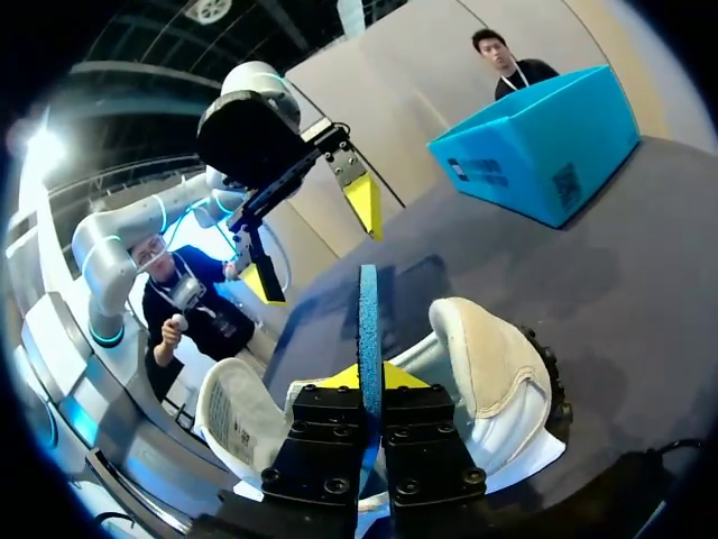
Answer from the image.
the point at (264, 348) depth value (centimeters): 106.3
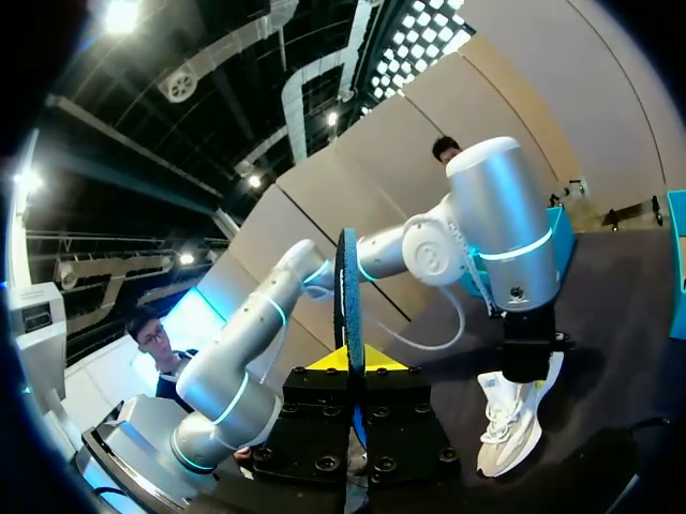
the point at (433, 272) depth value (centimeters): 25.9
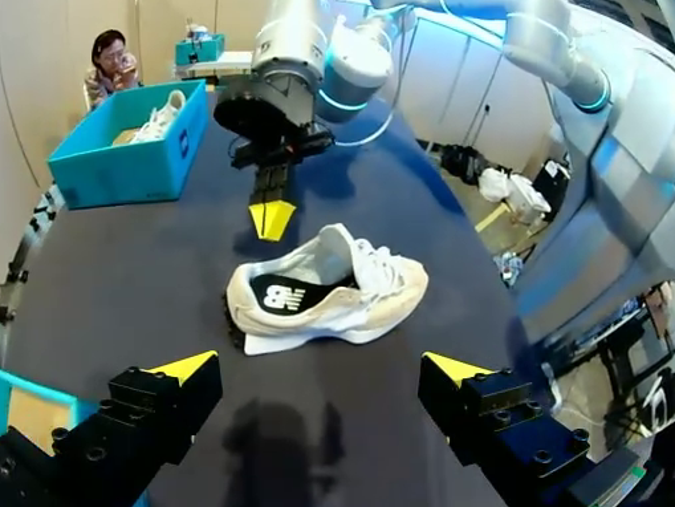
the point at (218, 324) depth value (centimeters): 35.5
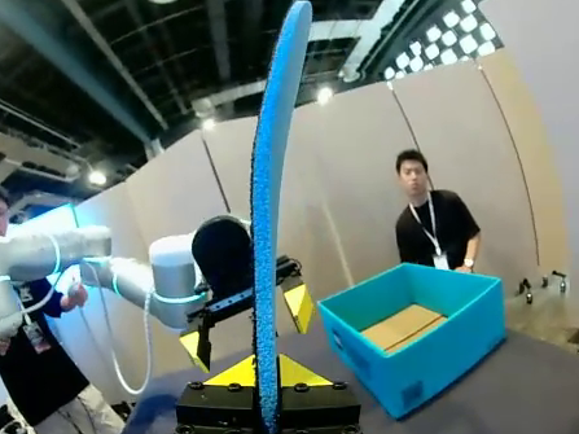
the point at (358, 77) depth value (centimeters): 547.2
